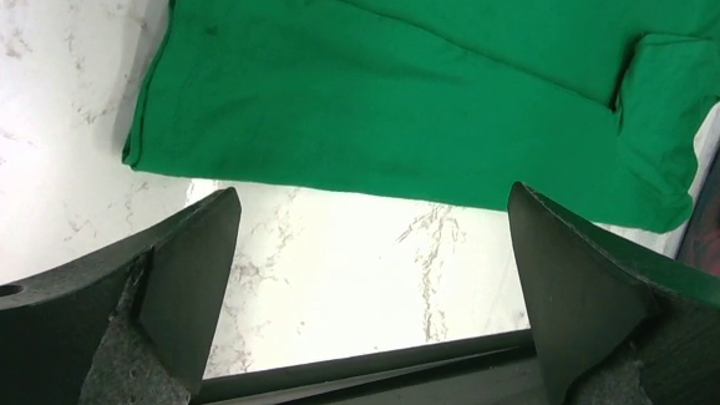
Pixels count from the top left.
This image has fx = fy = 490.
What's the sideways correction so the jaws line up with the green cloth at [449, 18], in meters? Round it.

0.05 right

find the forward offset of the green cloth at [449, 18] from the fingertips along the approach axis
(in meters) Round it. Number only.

0.18

